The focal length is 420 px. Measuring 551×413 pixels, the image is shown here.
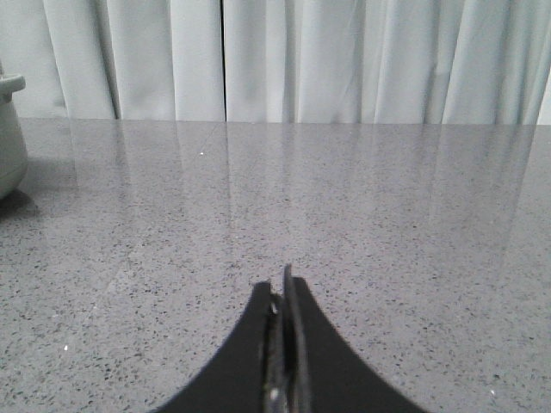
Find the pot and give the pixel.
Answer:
(9, 137)

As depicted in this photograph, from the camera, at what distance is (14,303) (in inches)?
10.86

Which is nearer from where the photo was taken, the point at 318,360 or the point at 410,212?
the point at 318,360

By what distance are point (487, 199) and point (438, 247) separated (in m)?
0.135

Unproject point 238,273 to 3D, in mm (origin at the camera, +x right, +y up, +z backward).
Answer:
(-25, -56, -309)

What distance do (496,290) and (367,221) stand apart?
12.5 cm

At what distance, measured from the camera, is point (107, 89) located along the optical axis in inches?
29.79

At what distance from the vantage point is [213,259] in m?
0.327

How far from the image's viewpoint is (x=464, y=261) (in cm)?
32.7

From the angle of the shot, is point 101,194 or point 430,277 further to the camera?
point 101,194

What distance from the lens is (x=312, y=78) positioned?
73.8cm

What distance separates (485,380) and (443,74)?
62.7 cm

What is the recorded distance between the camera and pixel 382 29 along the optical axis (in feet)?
2.314

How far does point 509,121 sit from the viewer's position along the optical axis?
765 mm

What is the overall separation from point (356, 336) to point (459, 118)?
2.062ft

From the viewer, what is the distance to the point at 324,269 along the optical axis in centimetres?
31.4

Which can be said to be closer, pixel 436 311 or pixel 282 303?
pixel 282 303

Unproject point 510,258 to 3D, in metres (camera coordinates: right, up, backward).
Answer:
(0.184, -0.048, -0.331)
